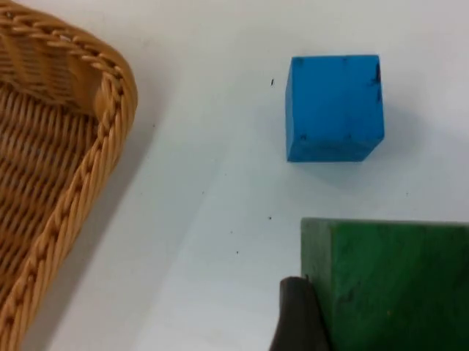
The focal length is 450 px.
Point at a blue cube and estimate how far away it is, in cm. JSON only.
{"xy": [333, 96], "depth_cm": 24.8}
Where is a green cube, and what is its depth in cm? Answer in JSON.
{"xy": [390, 281], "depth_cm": 9.0}
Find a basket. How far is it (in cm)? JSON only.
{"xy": [69, 91], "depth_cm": 28.3}
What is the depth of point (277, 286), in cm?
27.6
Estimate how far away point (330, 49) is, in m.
0.309
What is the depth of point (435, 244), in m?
0.090
